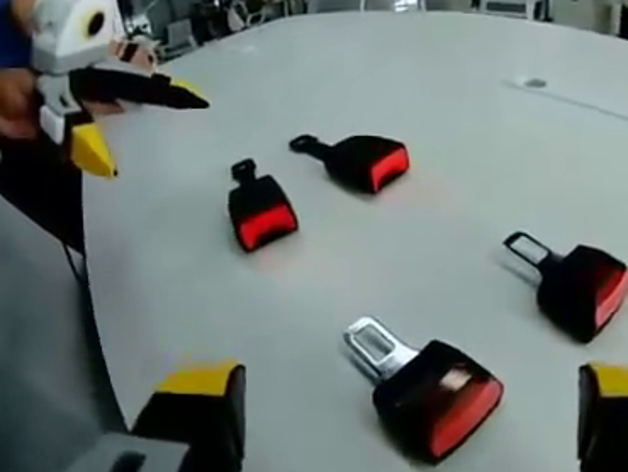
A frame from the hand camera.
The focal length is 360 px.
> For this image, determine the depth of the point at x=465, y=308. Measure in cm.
About 19.9 cm.
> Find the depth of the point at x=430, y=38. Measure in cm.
About 71.8 cm.
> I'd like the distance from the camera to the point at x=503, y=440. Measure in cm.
About 13.5 cm.
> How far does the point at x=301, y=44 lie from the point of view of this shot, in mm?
About 907 mm.
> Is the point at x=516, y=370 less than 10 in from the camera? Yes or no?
Yes.
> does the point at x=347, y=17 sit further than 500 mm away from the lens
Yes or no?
Yes.
